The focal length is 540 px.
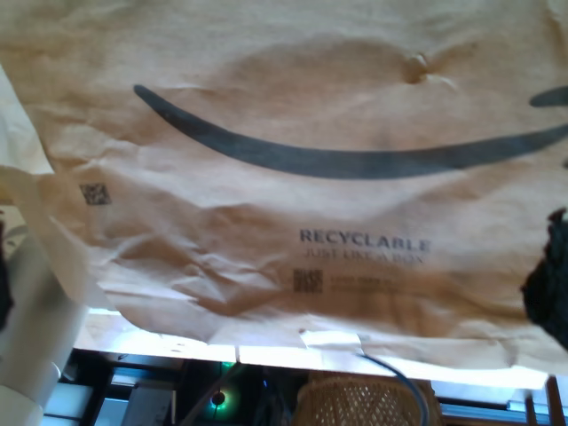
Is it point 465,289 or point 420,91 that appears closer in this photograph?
point 420,91

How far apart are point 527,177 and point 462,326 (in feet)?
0.442

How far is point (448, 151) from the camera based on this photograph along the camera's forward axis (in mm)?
313

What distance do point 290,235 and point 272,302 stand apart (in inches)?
2.81

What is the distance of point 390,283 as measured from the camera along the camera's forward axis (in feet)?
1.330

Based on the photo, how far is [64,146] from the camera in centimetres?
35.5

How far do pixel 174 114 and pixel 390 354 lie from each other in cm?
26.2

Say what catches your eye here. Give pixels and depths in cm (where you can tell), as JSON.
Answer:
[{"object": "wicker basket", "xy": [359, 402]}, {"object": "crinkled brown paper sheet", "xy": [284, 177], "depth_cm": 34.7}, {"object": "cable", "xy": [395, 369]}]

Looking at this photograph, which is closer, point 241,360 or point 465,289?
point 465,289

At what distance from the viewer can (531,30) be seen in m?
0.256

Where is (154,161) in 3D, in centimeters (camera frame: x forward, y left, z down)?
(35.3, 8.3, -3.6)

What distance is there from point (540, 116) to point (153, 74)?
0.687 feet

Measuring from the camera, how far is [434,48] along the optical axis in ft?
0.883

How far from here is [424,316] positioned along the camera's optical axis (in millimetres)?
408

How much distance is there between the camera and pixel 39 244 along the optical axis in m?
0.440

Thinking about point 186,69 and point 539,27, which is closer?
point 539,27

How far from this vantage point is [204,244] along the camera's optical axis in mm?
405

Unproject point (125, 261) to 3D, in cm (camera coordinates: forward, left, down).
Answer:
(42.4, 12.2, 3.5)
